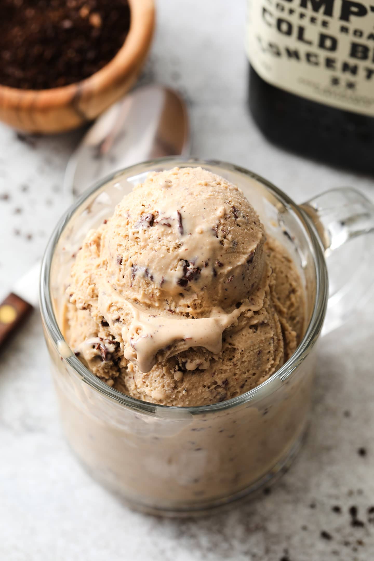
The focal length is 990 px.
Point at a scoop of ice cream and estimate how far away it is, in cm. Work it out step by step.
Pixel: (183, 294)
Edge pixels: (89, 233), (287, 358)
Apparent size = sqrt((287 - 89)^2 + (358 - 233)^2) = 234 px
Real size: about 6.6 cm
Distance from the camera = focal length * real size / apparent size = 990 * 6.6 / 234 = 27.9 cm
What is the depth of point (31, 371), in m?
0.370
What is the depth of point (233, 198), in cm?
28.3
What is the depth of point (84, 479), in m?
0.350
